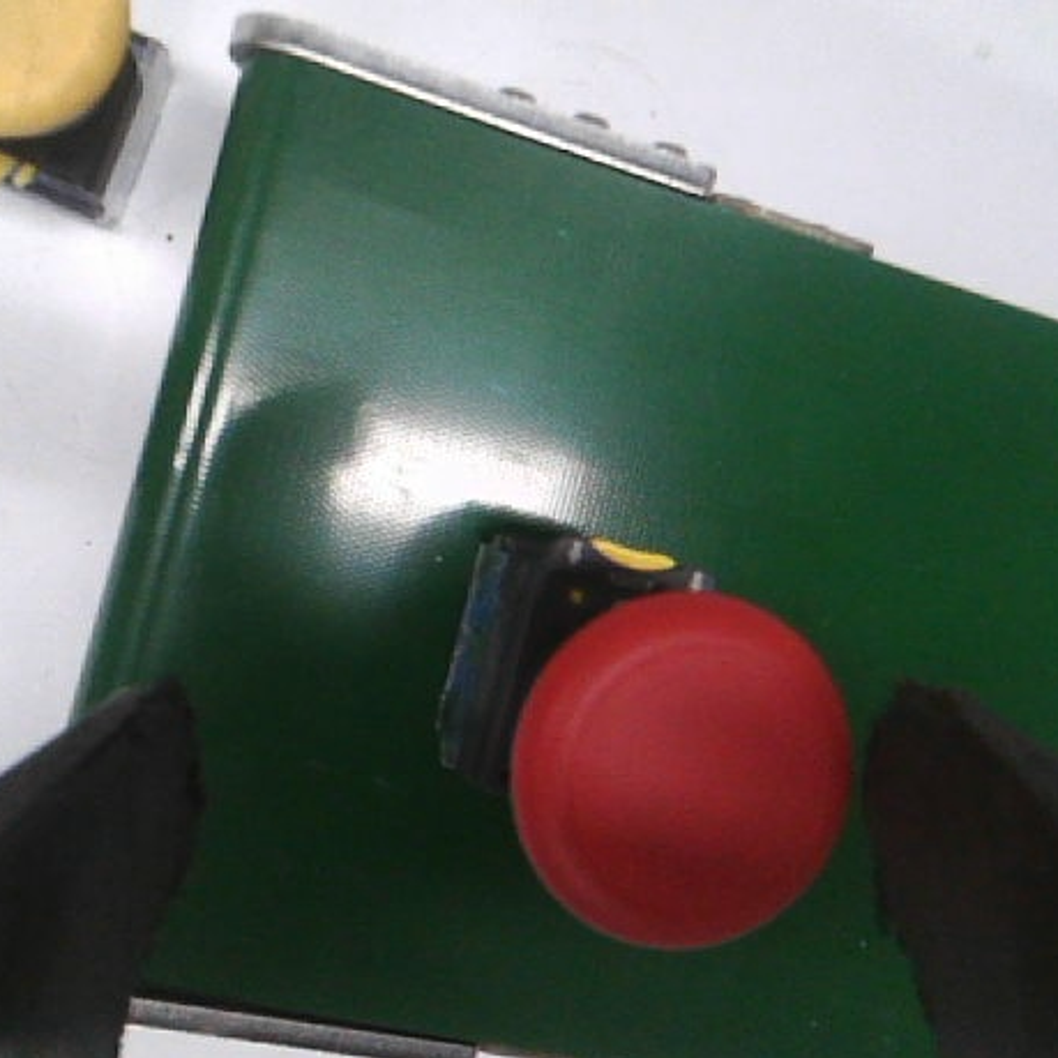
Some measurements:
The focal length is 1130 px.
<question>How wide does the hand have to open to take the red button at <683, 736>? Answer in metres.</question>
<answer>0.039 m</answer>
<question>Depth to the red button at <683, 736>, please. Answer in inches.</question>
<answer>4.9 in</answer>
